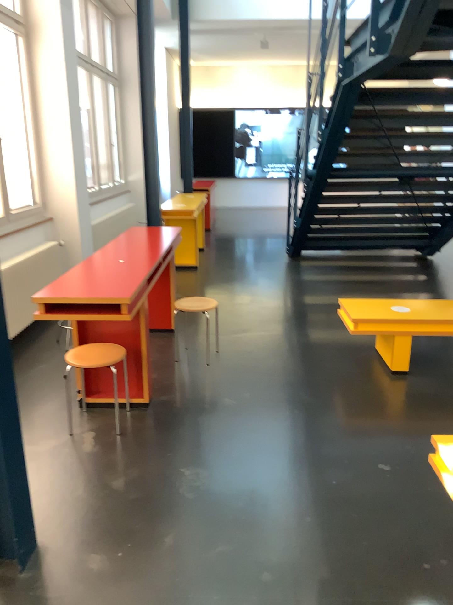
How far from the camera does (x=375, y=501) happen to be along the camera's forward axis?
2.37 metres

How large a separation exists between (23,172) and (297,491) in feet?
12.5

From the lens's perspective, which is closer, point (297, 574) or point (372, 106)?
point (297, 574)

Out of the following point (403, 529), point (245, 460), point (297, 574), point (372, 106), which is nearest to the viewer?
point (297, 574)

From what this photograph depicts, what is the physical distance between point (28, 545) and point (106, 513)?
1.19ft

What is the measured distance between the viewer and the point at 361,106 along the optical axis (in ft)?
15.1

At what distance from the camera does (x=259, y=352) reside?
411cm

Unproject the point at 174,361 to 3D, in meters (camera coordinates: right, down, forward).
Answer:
(-0.40, 0.52, 3.96)

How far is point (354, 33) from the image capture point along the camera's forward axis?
366cm

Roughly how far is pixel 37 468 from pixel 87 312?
0.87 metres

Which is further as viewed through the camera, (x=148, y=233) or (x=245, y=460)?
(x=148, y=233)

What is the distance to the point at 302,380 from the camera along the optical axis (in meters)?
3.62

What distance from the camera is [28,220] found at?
4.77m

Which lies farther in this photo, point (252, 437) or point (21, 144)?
point (21, 144)

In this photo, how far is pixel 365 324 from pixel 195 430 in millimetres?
1505

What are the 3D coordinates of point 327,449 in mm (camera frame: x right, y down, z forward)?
(570, 851, 2793)

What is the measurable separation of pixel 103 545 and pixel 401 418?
190 centimetres

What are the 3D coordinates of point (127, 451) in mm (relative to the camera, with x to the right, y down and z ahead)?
(-542, 858, 2773)

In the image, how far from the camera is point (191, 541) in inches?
84.0

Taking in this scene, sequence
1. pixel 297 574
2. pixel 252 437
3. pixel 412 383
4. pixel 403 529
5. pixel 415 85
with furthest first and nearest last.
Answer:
pixel 415 85 → pixel 412 383 → pixel 252 437 → pixel 403 529 → pixel 297 574

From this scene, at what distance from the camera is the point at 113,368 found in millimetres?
3250

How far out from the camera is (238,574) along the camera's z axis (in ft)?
6.45

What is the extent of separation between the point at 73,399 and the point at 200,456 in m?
1.08
